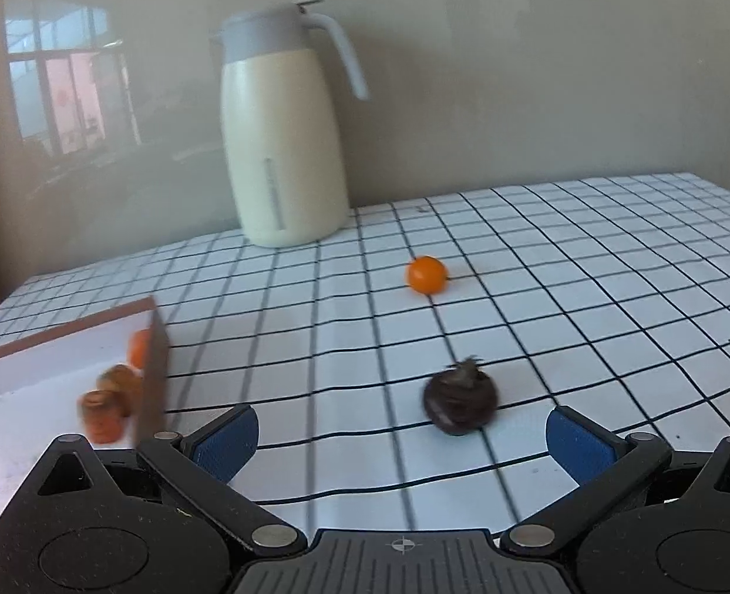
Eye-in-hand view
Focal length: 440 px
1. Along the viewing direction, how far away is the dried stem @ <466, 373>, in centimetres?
22.6 centimetres
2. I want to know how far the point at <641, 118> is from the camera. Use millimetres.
544 millimetres
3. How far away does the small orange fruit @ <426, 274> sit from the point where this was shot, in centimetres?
34.6 centimetres
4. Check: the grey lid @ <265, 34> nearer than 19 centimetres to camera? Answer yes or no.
no
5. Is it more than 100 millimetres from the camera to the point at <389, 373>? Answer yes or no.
yes
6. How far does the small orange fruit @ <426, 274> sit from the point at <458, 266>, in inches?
2.4 inches
